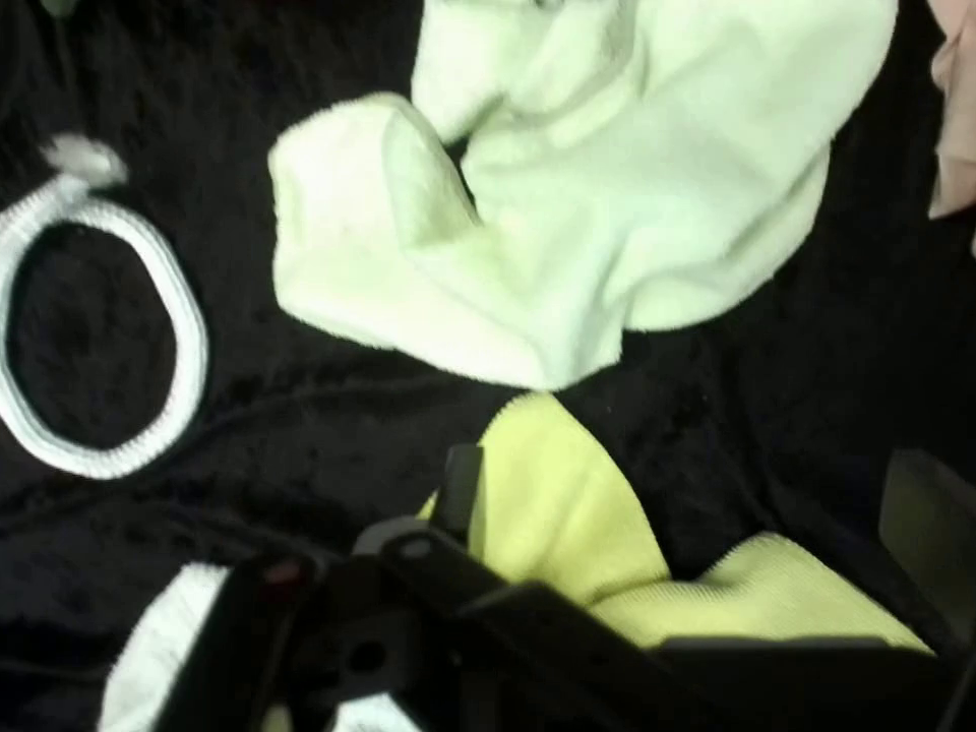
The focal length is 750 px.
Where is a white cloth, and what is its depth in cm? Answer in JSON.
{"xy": [650, 110], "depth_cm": 23.9}
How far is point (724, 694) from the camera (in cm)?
8.0
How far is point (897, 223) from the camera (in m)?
0.280
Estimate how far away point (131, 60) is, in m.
0.341
